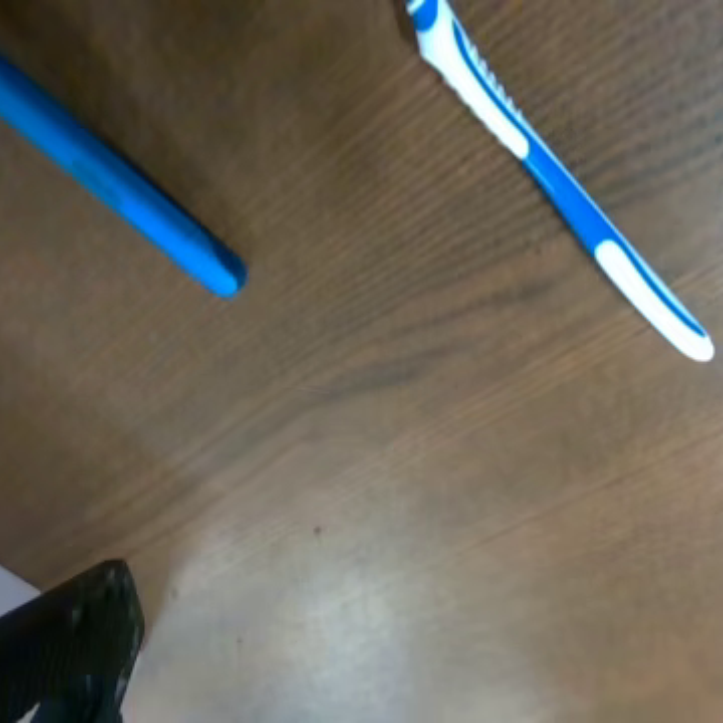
<question>If the blue razor near [107, 167] were in the middle of the frame, which direction, left or right, would the camera turn to put the blue-and-white toothbrush near [446, 47] there instead?</question>
<answer>right</answer>
<question>With 12 o'clock as straight ahead, which is closer to the direction of the blue razor near [107, 167] for a viewer at the camera looking where it looks: 3 o'clock or 9 o'clock?</question>
<answer>9 o'clock</answer>
